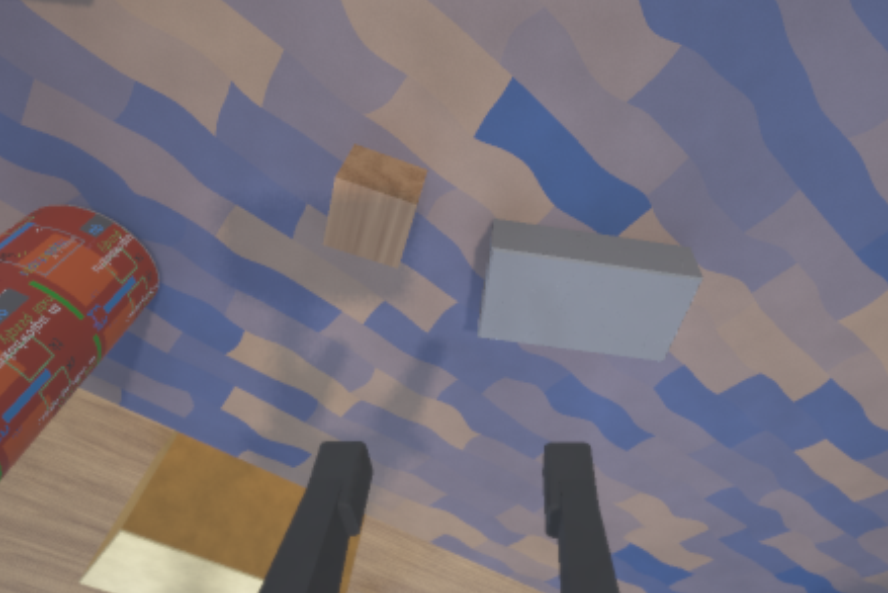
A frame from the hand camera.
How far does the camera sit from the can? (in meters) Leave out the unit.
0.186

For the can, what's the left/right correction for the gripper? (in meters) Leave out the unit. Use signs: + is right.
-0.144

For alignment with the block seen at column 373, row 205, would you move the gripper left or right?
left

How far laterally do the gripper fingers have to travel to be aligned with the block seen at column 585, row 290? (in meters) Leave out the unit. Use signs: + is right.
+0.040

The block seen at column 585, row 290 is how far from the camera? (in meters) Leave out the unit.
0.214

